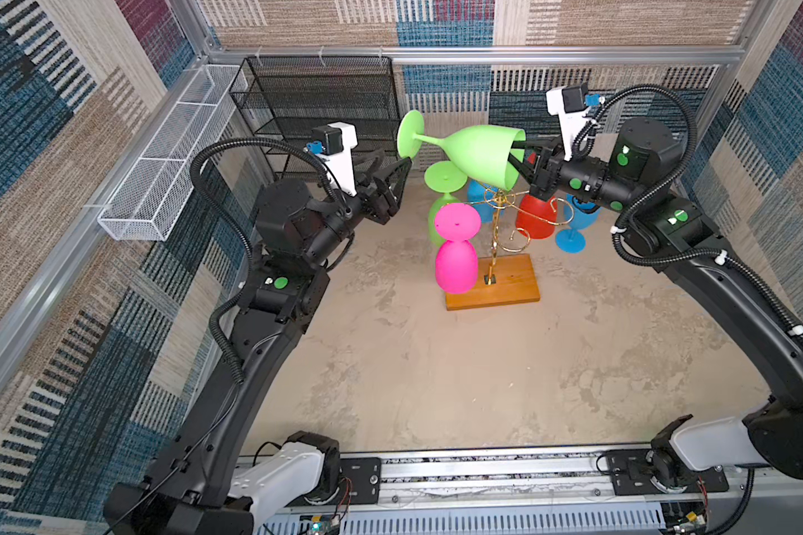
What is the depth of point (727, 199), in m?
1.048
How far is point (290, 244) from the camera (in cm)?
47.6
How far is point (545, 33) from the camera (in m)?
0.947
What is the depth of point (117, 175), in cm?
69.2
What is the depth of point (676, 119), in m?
1.137
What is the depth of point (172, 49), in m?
0.860
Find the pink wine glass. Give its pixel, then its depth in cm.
(457, 223), 68.5 cm
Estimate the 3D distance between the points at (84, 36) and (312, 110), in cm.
49.4
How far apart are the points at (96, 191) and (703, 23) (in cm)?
120.2
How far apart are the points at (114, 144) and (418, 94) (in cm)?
62.5
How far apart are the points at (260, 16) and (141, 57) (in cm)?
24.0
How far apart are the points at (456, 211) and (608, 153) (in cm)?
71.0
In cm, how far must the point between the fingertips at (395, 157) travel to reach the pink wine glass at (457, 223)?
14.5
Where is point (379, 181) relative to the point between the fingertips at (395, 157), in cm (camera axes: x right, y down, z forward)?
-0.9, 4.3, -8.0
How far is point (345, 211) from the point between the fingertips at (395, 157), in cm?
12.7
